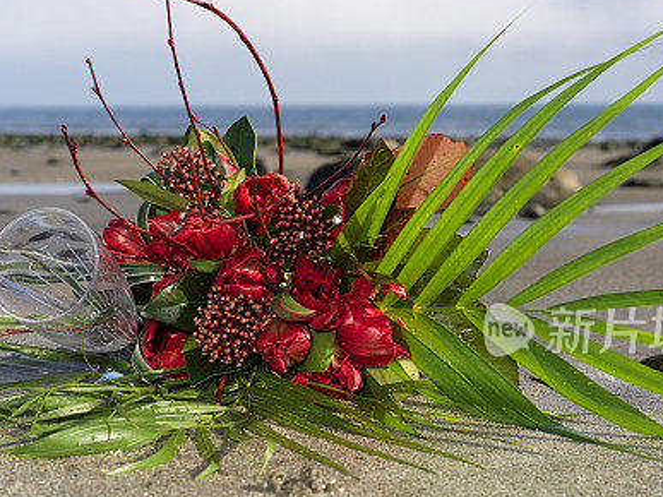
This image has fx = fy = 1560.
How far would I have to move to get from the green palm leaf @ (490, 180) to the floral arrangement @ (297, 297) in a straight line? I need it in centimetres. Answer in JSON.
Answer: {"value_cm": 12.9}
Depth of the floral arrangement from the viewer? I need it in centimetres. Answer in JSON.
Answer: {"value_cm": 88.6}
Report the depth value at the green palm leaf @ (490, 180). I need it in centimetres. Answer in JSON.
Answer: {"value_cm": 89.0}
